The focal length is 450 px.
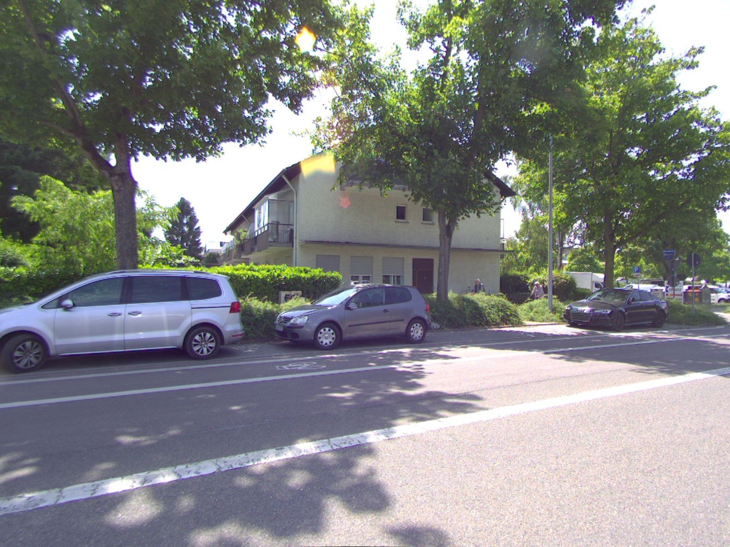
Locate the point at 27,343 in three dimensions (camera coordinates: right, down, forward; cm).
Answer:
(-568, 114, 746)

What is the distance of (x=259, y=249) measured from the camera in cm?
2733

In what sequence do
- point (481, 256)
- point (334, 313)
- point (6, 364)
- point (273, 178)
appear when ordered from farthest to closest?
point (481, 256)
point (273, 178)
point (334, 313)
point (6, 364)

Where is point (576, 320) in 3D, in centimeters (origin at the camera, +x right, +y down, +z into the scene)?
(823, 177, 1758)

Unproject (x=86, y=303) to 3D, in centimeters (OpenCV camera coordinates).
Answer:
(-492, 51, 784)

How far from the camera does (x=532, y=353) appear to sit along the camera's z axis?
363 inches

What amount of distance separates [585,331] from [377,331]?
7.73 metres

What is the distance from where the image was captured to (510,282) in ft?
88.2

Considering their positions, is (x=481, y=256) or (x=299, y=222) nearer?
(x=299, y=222)

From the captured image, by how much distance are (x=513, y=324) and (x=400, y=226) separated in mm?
9721

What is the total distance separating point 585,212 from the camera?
22.1 meters

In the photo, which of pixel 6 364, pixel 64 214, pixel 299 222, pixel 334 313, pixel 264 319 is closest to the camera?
pixel 6 364

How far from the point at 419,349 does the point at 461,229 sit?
16412 millimetres

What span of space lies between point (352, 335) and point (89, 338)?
5.40m

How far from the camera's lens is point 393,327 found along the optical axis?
11.2 m

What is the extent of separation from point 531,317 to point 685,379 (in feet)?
37.2

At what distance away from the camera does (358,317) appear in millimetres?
10665

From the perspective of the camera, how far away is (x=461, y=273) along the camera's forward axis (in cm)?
2543

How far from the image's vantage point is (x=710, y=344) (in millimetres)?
10815

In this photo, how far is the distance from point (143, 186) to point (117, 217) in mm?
4017

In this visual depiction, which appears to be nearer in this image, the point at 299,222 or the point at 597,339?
the point at 597,339

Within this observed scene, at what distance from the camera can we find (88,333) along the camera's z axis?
7.83 m

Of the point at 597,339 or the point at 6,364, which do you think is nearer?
the point at 6,364
